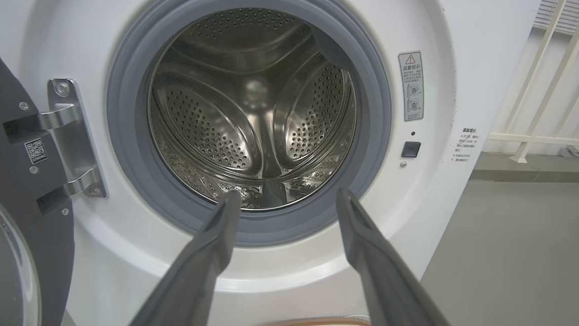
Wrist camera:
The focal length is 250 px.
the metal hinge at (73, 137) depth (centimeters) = 26.7
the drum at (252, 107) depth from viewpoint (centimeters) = 65.9
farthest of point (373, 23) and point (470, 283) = point (470, 283)
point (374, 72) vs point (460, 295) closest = point (374, 72)
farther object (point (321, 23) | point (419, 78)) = point (419, 78)
